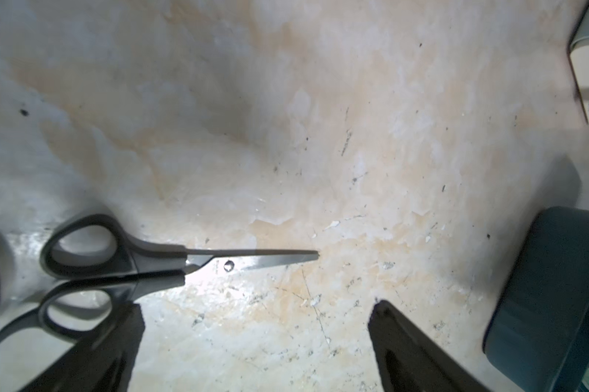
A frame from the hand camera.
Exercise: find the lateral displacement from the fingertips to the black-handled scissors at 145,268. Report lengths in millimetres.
Left by 58 millimetres.
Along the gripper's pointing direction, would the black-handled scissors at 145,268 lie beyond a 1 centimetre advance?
Yes.
